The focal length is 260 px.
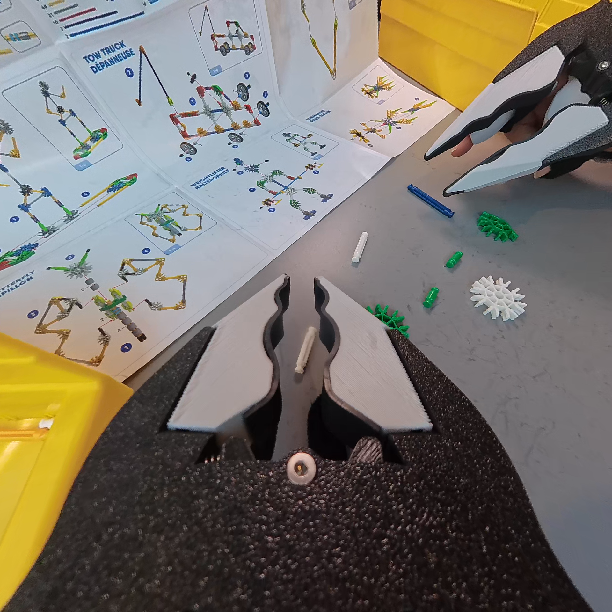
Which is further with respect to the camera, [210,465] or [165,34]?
[165,34]

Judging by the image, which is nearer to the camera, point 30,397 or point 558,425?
point 30,397

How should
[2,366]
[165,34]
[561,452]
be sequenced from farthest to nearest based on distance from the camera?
[165,34] → [561,452] → [2,366]

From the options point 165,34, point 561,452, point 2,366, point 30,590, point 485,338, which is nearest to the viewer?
point 30,590

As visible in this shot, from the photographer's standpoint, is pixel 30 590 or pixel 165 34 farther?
pixel 165 34

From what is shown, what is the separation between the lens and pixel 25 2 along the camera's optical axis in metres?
0.18

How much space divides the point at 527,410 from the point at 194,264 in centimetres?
26.0

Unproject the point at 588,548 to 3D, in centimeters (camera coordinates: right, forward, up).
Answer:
(14.1, 12.8, -12.1)

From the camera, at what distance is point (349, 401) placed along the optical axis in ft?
0.23

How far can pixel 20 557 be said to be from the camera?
8.6 cm

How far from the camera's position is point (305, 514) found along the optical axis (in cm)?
4.6

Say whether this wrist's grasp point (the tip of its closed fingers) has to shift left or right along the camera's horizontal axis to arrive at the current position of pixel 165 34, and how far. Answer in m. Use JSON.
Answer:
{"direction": "left", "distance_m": 0.127}

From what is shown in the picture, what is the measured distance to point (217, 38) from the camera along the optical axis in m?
0.26

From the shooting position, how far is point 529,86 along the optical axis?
0.20 meters

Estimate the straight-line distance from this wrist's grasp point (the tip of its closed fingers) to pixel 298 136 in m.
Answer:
0.26

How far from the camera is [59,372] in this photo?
0.346 feet

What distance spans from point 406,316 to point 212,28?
327 mm

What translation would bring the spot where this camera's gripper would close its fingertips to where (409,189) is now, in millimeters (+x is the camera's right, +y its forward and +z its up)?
(108, 116, 107)

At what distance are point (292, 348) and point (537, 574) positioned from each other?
0.483ft

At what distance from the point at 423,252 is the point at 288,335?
0.14 meters

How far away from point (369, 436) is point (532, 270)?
0.24 metres

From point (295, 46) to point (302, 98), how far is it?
0.05 m

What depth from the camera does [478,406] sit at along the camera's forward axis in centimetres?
16.2

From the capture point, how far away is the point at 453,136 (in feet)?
0.72

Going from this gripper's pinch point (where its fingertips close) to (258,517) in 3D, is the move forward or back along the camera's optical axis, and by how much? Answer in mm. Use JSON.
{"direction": "back", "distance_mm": 107}

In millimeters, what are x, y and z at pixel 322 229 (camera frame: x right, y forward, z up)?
(15, 241, 72)

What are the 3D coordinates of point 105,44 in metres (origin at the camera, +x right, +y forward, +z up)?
(-0.169, 0.217, 0.221)
